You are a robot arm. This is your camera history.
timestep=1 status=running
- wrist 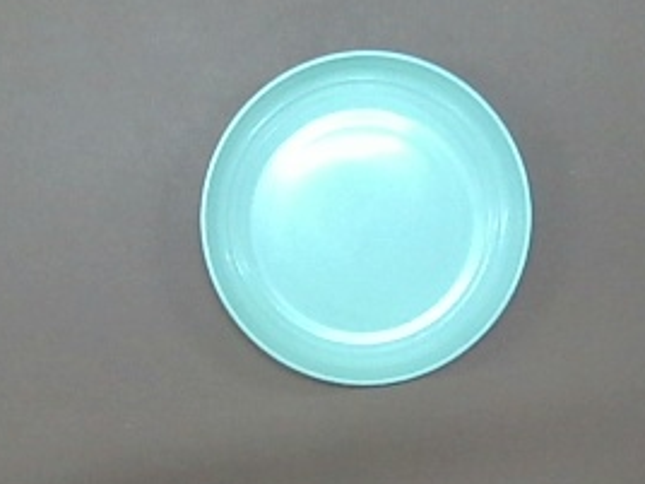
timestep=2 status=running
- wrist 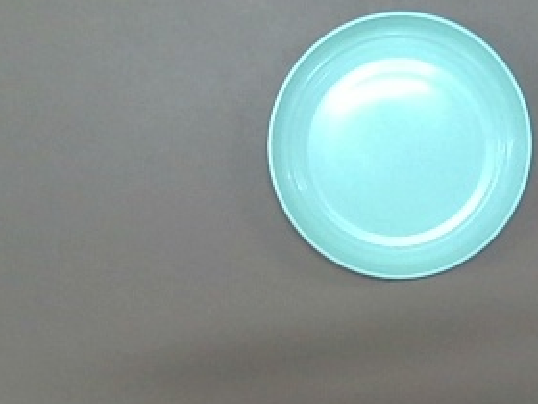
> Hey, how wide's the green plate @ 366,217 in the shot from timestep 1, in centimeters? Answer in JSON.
{"value_cm": 20.0}
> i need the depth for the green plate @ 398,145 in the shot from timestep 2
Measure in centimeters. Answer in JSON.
{"value_cm": 57.2}
